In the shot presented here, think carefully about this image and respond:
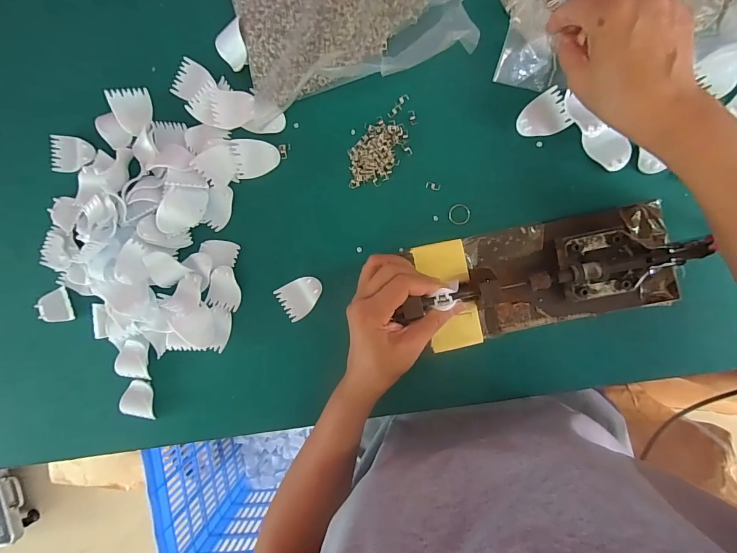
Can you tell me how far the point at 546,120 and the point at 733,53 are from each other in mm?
155

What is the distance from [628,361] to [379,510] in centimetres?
35.1

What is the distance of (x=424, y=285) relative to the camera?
32.3cm

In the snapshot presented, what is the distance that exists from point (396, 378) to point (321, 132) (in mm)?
260

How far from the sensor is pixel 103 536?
1422 mm

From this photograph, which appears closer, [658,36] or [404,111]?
[658,36]

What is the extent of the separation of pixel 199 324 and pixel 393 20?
368mm

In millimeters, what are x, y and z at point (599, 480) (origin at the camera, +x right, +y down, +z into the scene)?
(143, 127, 231)

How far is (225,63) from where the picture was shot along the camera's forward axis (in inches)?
15.39

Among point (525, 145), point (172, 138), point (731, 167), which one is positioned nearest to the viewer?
point (731, 167)

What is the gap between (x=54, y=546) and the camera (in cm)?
133.4

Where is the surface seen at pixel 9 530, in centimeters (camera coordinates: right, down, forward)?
(-105.4, 74.5, 109.1)

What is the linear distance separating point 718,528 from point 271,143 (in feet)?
1.515

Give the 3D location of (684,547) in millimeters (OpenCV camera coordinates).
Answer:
(164, 140, 193)

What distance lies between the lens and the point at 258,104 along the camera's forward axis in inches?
14.98

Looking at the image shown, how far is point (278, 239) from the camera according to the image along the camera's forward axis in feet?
1.332

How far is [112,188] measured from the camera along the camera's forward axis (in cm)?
38.8

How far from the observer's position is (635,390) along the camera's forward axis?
0.776m

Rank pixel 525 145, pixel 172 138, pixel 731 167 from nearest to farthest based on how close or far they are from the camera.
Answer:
pixel 731 167 < pixel 525 145 < pixel 172 138

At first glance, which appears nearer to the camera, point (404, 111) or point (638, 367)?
point (404, 111)

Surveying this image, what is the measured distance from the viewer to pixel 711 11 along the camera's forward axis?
332 millimetres

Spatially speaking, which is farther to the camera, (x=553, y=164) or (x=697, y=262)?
(x=697, y=262)

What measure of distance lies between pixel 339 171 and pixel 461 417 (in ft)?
0.973
